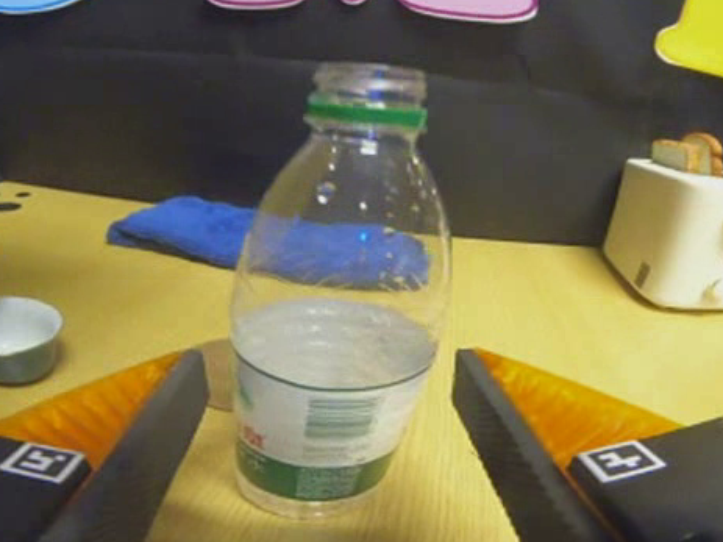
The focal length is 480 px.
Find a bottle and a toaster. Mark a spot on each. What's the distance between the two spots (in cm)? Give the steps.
Bottle: at (345, 263), depth ≈ 13.0 cm
Toaster: at (692, 227), depth ≈ 37.5 cm
Offset across the image ≈ 37.2 cm
Depth offset = 37.5 − 13.0 = 24.5 cm
Total distance = √(offset across the image² + depth offset²) = √(37.2² + 24.5²) = 44.5 cm
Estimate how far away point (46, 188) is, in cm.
69.1
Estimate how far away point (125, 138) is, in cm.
61.7
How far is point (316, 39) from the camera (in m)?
0.518
